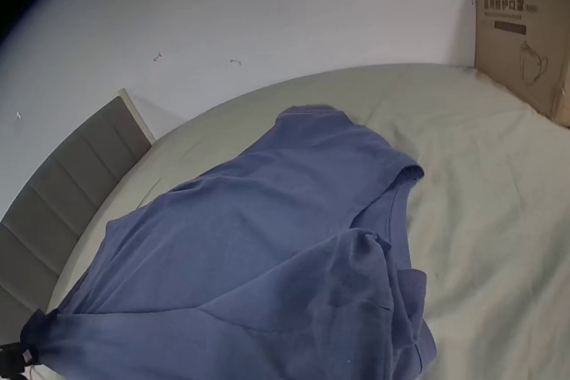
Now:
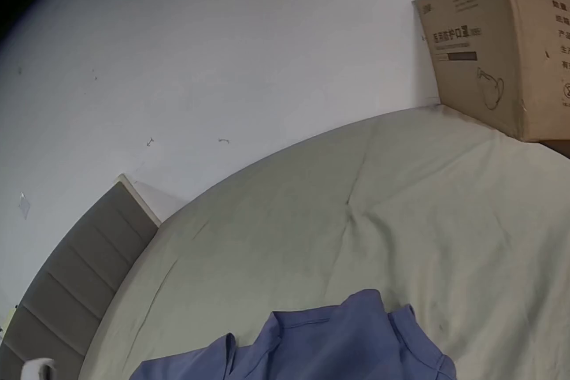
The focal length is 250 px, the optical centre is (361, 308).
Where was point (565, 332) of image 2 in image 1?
[566, 314]
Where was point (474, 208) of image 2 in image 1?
[492, 167]
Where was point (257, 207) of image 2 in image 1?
[258, 128]
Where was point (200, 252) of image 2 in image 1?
[190, 168]
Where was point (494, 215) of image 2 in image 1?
[512, 179]
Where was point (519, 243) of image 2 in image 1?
[533, 213]
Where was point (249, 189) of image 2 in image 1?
[254, 111]
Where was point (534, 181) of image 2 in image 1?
[557, 160]
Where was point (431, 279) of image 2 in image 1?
[435, 224]
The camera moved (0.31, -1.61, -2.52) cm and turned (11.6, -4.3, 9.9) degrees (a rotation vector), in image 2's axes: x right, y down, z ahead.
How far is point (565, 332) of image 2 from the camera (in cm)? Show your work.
Match in image 1: (566, 314)
Lens distortion: too large to triangulate
Depth by eye ≈ 17.8 cm
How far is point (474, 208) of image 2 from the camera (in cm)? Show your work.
Match in image 1: (492, 167)
Lens distortion: too large to triangulate
Depth by eye ≈ 30.8 cm
